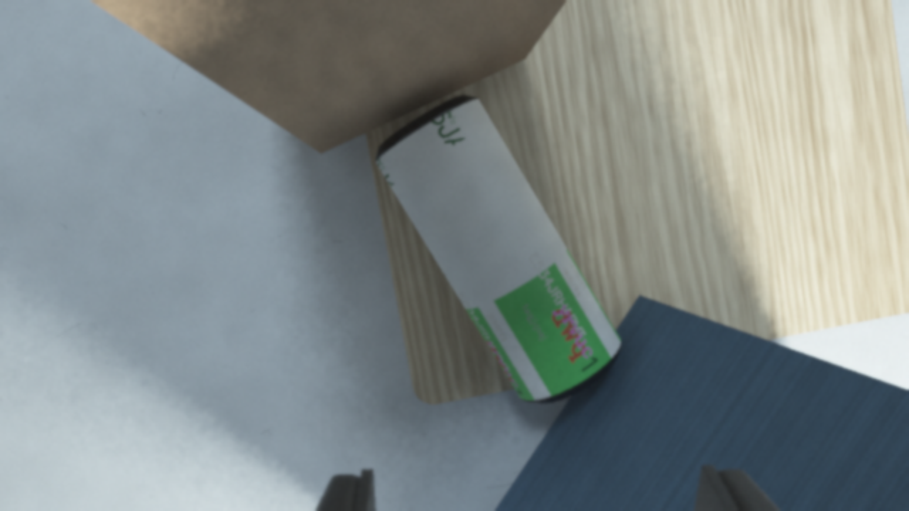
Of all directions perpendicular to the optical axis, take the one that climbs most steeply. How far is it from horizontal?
roughly 5 deg
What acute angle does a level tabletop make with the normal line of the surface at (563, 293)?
roughly 63 deg
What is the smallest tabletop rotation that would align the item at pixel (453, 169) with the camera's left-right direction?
roughly 59 deg
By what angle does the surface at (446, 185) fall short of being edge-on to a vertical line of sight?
roughly 75 deg
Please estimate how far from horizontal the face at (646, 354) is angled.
roughly 90 deg
